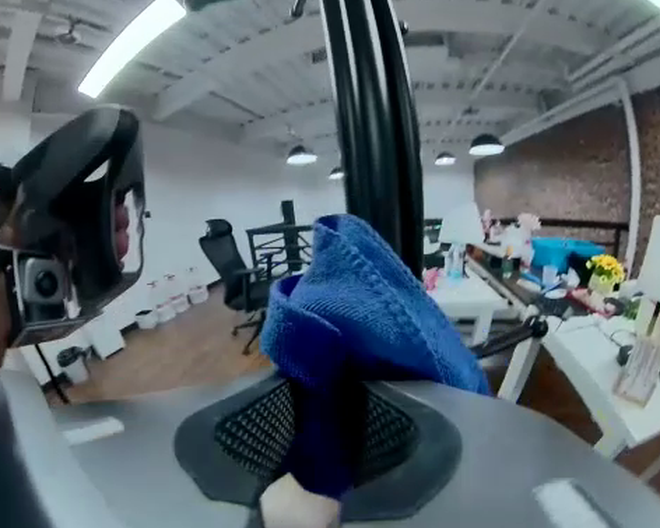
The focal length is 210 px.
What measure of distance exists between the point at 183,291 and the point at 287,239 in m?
1.85

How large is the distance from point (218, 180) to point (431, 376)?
4221 mm

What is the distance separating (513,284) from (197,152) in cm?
419.5

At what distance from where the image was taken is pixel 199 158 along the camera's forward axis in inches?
116.08

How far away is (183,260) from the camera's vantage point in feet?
9.47

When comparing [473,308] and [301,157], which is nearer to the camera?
[473,308]

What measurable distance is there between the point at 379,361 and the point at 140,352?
289.6 centimetres

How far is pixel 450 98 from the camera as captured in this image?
2.62 metres

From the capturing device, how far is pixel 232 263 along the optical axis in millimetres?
1875

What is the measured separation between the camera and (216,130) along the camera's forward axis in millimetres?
3149

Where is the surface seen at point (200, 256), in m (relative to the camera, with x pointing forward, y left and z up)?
(3.199, 2.171, 0.125)

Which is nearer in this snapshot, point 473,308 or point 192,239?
point 473,308

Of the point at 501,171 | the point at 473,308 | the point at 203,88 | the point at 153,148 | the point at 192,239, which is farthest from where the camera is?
the point at 501,171

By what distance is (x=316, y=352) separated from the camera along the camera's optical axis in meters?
0.09

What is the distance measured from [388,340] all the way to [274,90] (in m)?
3.78

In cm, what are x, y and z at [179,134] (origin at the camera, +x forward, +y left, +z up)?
(251.0, 230.9, 200.1)

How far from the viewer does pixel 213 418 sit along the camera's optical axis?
6.4cm

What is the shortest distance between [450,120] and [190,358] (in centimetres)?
646.6

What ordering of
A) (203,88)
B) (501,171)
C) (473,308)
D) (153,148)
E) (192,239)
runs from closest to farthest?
(473,308), (203,88), (153,148), (192,239), (501,171)

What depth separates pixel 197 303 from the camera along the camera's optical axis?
2.94 meters

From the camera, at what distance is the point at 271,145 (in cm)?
485.8

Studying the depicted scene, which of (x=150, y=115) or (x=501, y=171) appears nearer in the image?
(x=150, y=115)

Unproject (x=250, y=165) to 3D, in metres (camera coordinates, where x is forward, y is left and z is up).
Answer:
(4.159, 1.709, 2.148)
